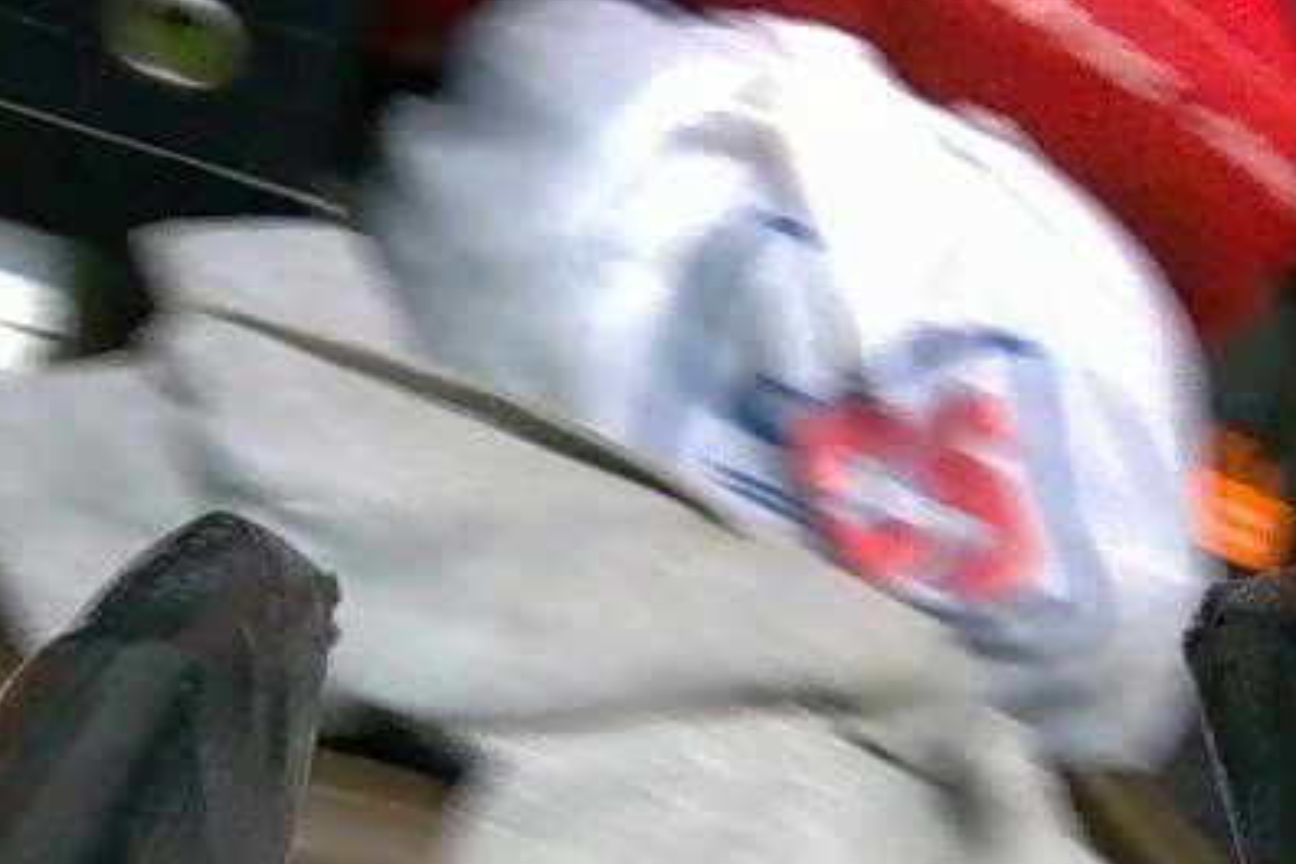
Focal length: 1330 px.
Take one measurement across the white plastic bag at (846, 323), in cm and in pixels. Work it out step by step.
Real size ~ 33.0 cm
Edge pixels: (451, 70), (1190, 543)
Size in the image = sqrt((1190 - 451)**2 + (543 - 70)**2) = 877 px
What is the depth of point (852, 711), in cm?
38.2
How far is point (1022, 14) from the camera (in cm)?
50.4
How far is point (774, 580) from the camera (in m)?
0.388
